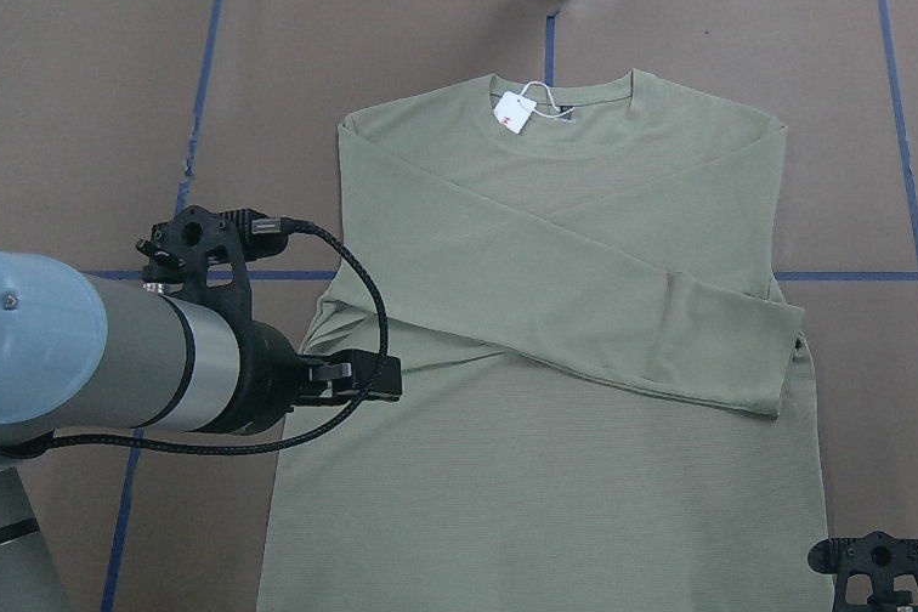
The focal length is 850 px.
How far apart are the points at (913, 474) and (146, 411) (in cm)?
67.9
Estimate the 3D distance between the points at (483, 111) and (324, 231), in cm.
22.7
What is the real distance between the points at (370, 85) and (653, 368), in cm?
47.3
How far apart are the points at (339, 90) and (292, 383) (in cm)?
56.1
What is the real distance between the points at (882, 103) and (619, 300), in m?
0.403
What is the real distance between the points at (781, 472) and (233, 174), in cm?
66.8
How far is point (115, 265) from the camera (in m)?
0.897
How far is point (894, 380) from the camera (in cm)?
86.1
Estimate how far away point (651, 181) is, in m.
0.937
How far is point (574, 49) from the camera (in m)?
1.004
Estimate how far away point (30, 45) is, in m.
0.993
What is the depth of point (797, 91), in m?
0.985
